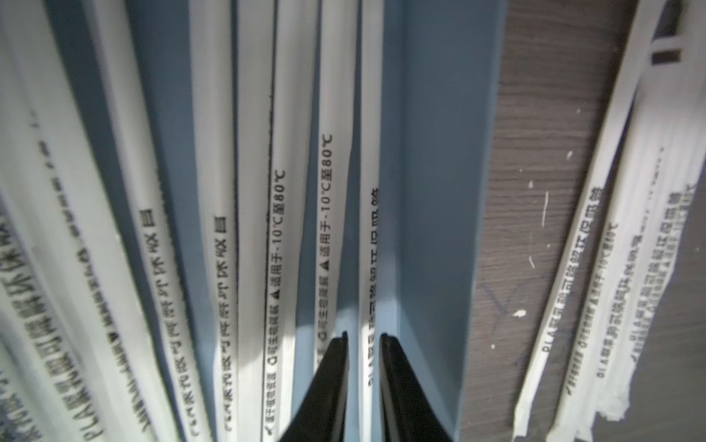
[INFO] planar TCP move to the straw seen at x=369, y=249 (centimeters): 0 right / 3 up
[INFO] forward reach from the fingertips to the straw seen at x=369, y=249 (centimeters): 2
